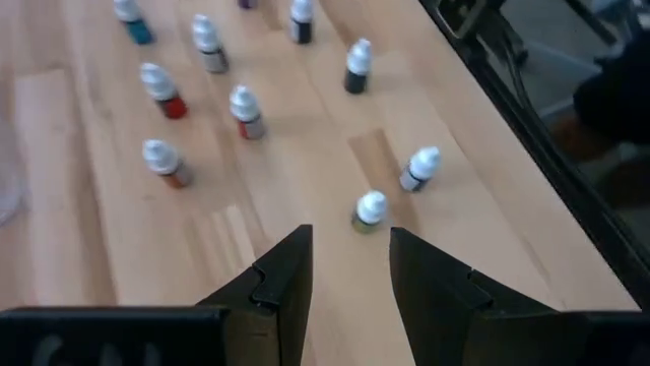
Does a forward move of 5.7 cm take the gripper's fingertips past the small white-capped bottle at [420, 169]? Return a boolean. False
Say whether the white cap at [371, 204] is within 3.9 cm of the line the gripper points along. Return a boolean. True
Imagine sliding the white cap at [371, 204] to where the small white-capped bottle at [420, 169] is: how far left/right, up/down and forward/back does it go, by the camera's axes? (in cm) 3.5 cm to the right; 2.2 cm up; 1.9 cm forward
